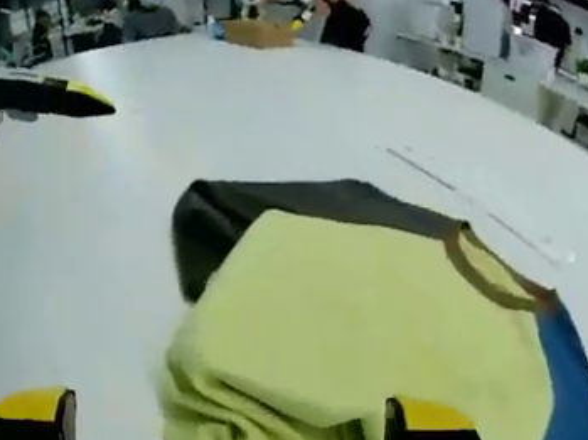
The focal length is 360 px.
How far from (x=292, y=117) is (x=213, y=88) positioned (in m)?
0.232

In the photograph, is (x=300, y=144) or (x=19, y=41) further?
(x=19, y=41)

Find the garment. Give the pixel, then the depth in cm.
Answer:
(374, 346), 20.6 cm

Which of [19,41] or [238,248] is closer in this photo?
[238,248]

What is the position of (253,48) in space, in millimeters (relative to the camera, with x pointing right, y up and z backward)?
(-120, 608, -1159)

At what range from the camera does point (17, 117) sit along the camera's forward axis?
0.739 feet

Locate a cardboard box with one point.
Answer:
(258, 31)

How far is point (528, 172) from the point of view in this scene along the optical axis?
493 millimetres

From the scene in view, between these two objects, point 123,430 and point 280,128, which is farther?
point 280,128

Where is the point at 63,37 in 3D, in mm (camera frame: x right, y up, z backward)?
(-3023, 2592, -3701)

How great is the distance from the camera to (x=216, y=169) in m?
0.412

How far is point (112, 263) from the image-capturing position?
26.8 centimetres

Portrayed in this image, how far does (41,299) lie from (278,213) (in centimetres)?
21.5

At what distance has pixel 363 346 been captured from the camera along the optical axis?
206mm

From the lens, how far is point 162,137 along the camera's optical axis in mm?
486

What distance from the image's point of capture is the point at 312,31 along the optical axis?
1433 millimetres

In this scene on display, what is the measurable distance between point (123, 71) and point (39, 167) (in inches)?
23.76

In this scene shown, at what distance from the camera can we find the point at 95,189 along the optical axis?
364 millimetres

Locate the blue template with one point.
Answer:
(577, 415)

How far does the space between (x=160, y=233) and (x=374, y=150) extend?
0.317m
